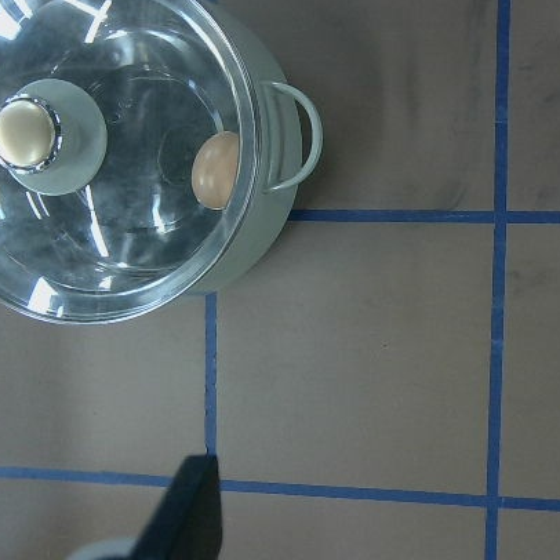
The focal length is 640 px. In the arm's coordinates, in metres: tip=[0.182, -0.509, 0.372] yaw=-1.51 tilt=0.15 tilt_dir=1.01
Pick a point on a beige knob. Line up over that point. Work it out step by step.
Beige knob: pixel (22, 128)
Going straight down, the gripper lands at: (433, 296)
Gap right in the picture ≈ -0.224 m
Gap up in the picture ≈ 0.117 m
Picture right, in the arm's axes = (cos(yaw), sin(yaw)) = (cos(-1.51), sin(-1.51)) = (0.061, -0.998)
Picture up, in the arm's axes = (-sin(yaw), cos(yaw)) = (0.998, 0.061)
Move = gap right * picture right + gap up * picture up = -0.224 * (0.061, -0.998) + 0.117 * (0.998, 0.061) = (0.103, 0.231) m
Goal = tip + move = (0.182, -0.509) + (0.103, 0.231) = (0.285, -0.278) m
Length of the move = sqrt(0.103^2 + 0.231^2) = 0.253 m
Already lined up (within 0.02 m)? 0.253 >= 0.02, so no
